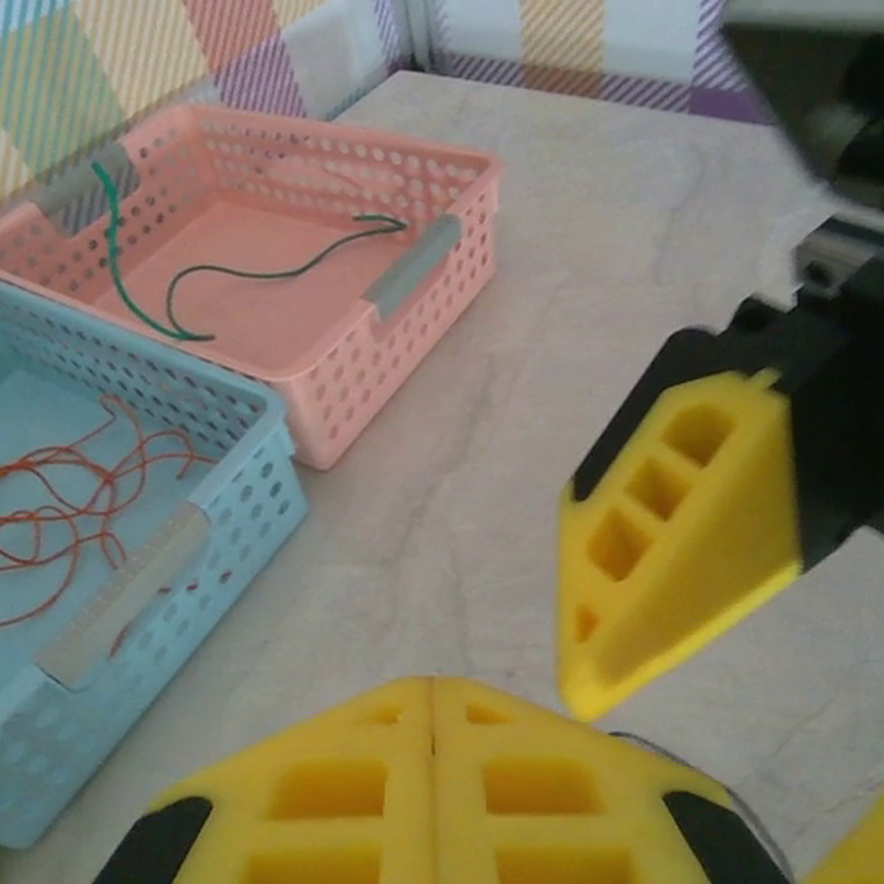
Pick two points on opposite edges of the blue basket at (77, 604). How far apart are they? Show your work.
Real size ≈ 23.8 cm
Endpoints: (77, 314), (77, 790)
Apparent size = 790 - 314 = 476 px
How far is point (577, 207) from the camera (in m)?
0.523
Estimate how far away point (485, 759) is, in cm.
6.9
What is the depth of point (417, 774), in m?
0.066
